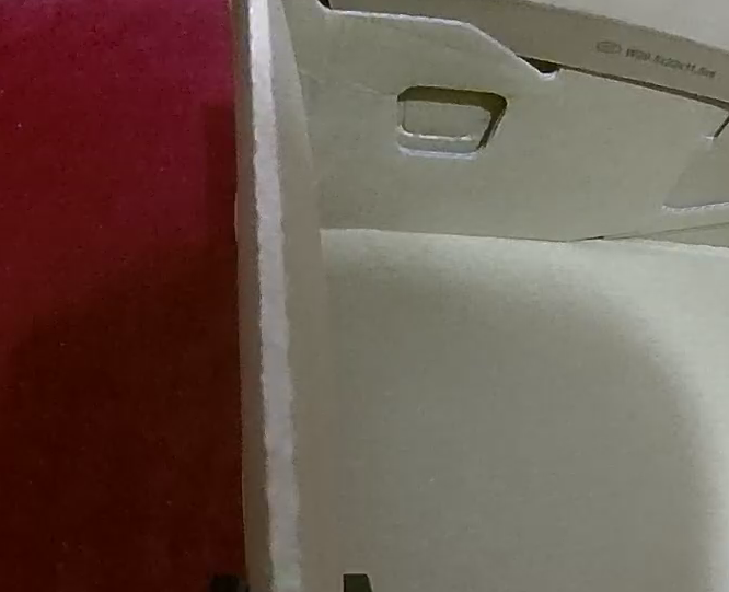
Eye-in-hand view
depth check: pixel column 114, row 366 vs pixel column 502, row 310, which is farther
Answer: pixel column 502, row 310
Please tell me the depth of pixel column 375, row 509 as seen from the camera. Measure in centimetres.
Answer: 17.8 cm
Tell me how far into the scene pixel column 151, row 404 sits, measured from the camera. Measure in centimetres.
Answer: 18.4 cm
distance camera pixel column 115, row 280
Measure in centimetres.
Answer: 20.6 cm
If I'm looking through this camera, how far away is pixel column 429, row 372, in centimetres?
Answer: 20.3 cm
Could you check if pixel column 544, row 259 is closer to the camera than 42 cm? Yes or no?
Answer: yes
